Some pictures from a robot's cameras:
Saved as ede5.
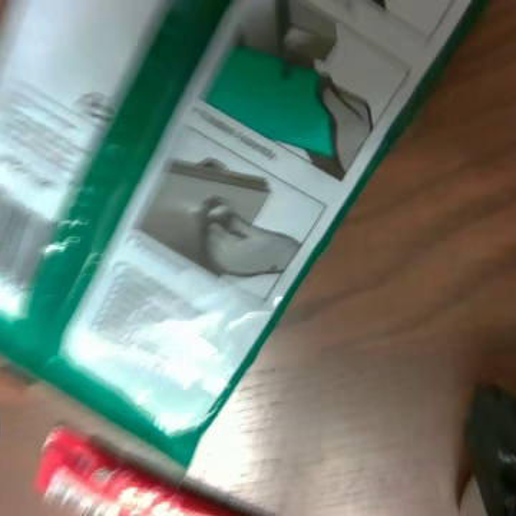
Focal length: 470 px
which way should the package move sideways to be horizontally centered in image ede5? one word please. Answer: right
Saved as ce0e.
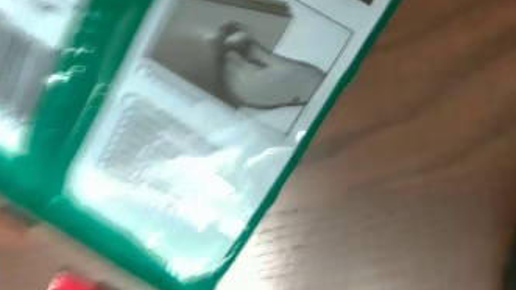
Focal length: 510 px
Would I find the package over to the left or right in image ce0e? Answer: left
